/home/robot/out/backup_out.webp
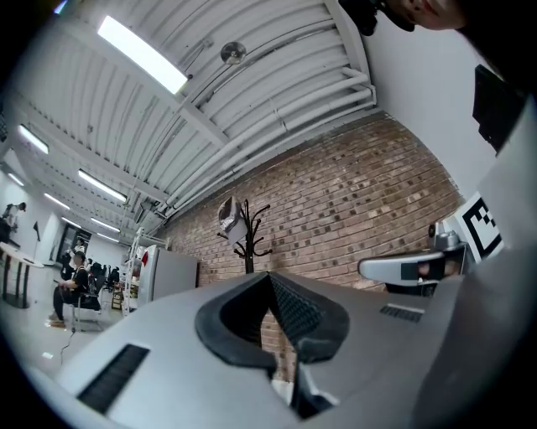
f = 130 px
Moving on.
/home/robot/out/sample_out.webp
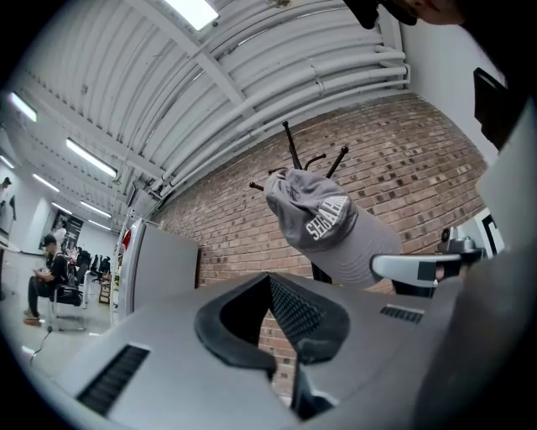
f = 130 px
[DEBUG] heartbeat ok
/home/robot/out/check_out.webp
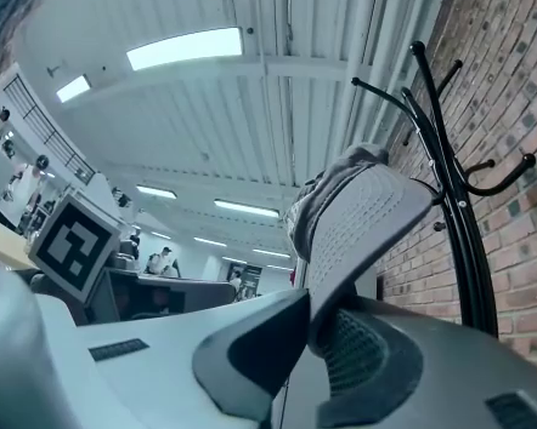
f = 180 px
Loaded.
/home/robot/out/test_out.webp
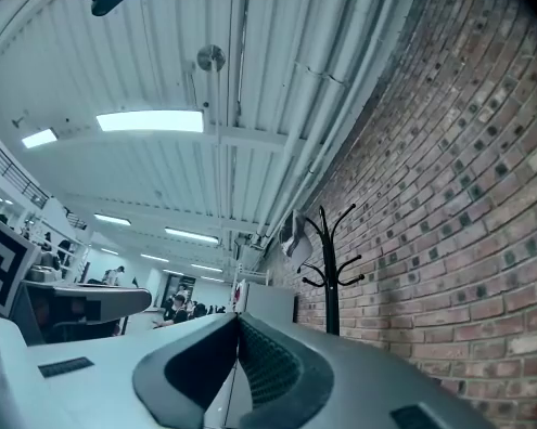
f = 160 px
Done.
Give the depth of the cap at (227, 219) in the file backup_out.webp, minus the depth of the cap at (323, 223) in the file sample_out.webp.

48.8cm

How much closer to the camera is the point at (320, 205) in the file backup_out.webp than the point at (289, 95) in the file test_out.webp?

43.1cm

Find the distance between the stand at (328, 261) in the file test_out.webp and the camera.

~69.0cm

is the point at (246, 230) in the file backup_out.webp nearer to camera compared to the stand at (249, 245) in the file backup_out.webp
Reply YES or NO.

YES

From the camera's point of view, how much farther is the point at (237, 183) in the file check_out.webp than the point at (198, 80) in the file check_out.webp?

~150.5cm

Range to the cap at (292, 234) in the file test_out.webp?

~69.5cm

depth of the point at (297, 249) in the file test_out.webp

~64.7cm

